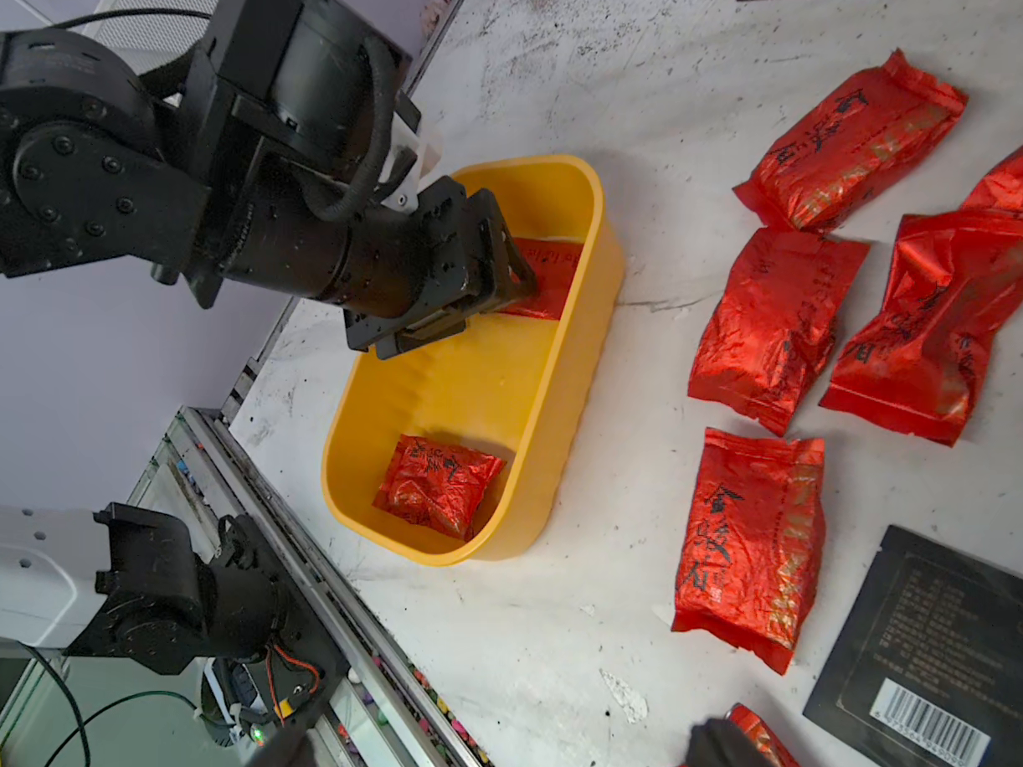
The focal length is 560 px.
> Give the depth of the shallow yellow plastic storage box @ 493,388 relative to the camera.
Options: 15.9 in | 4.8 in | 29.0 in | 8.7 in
15.9 in
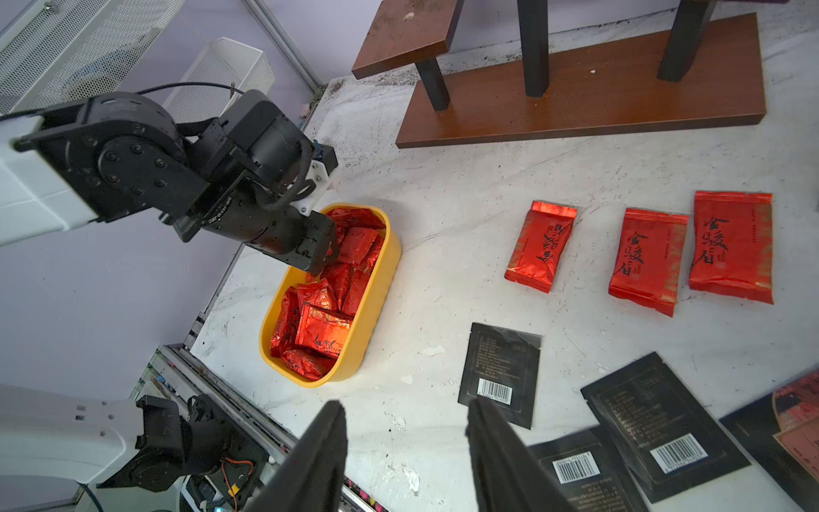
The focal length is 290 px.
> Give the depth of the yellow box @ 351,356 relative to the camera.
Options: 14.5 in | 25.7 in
14.5 in
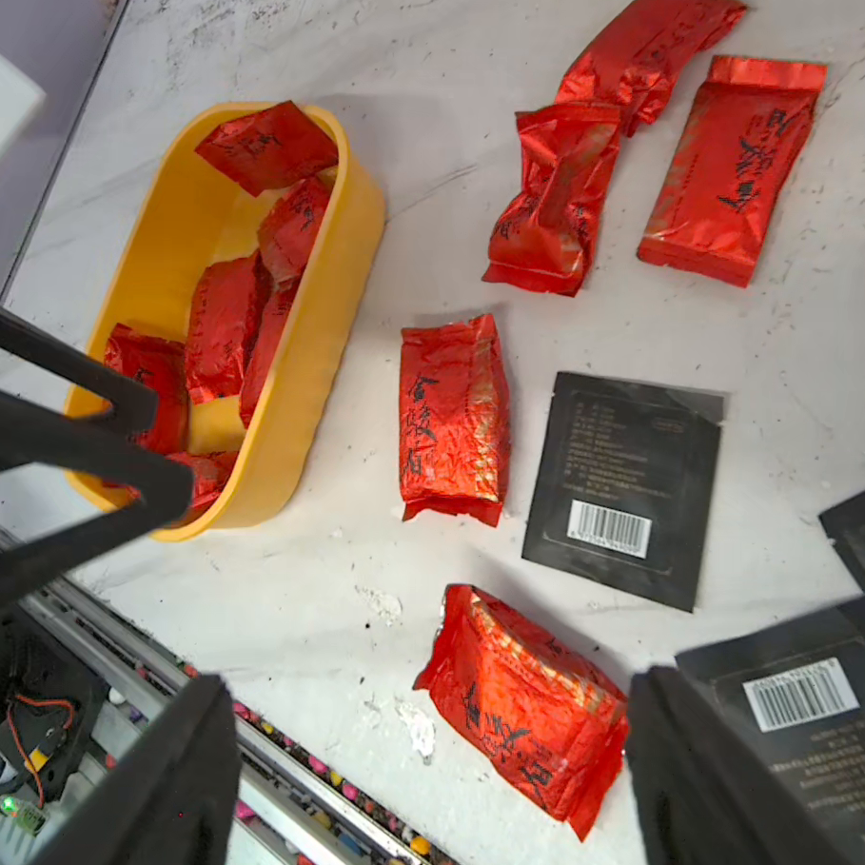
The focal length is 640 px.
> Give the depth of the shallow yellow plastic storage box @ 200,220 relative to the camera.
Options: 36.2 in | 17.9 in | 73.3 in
17.9 in
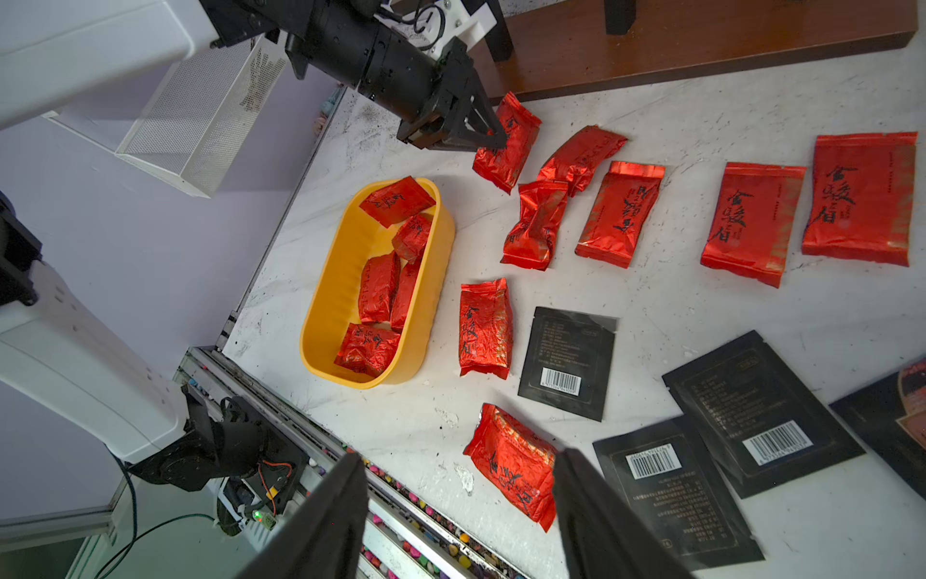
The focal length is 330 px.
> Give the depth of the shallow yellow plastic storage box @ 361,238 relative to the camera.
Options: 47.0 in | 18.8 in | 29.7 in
18.8 in
